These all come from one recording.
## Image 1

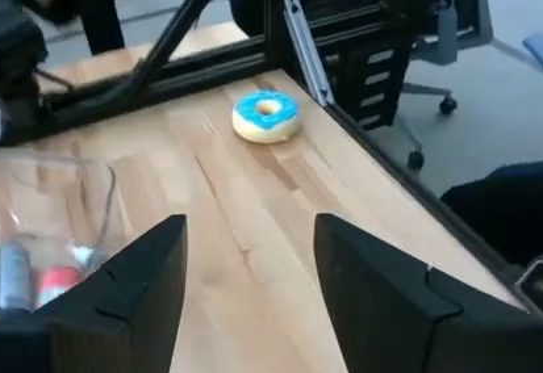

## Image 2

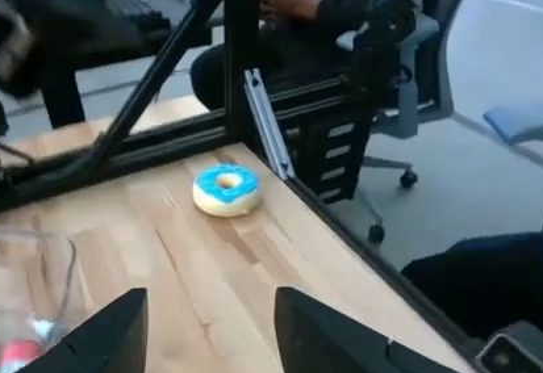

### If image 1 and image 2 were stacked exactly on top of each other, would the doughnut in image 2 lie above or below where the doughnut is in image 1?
Below

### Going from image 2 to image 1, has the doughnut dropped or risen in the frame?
Risen

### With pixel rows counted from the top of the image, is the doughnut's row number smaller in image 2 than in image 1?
No

